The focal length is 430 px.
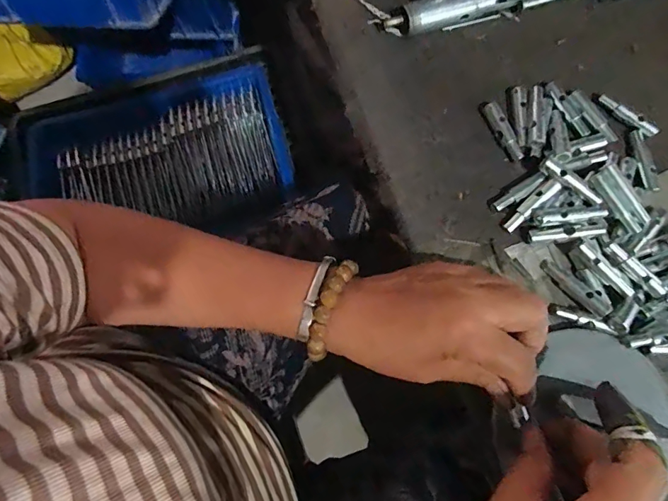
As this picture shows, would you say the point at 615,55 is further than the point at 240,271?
Yes

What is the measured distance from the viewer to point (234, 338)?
434 millimetres

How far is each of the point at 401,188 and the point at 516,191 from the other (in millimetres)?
87

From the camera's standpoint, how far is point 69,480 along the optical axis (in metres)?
0.216

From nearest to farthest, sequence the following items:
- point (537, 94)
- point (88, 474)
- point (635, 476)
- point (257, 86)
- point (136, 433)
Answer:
point (635, 476), point (88, 474), point (136, 433), point (537, 94), point (257, 86)

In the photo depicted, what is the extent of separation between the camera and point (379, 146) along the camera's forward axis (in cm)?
35.2

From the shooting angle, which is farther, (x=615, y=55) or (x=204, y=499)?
(x=615, y=55)

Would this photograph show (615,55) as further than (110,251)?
Yes

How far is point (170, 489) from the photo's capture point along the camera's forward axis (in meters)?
0.259

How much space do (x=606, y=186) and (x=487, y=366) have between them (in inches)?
6.72

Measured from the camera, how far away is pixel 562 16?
37.2 centimetres

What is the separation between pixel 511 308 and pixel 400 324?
2.73 inches

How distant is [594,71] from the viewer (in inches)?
14.30

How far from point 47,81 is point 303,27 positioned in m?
0.657

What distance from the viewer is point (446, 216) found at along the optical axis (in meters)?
0.336

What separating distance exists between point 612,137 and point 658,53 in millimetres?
100

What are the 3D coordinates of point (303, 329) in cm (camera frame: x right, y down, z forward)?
(-2.1, 5.3, 29.1)

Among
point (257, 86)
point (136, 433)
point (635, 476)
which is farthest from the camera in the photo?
point (257, 86)

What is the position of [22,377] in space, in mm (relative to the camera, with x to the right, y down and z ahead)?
(-164, 67, 228)

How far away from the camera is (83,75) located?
999mm

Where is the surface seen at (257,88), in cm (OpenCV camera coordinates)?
(-10.7, -22.6, 60.8)

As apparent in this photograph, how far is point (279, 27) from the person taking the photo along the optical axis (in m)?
0.807

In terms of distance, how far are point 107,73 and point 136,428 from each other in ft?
3.276
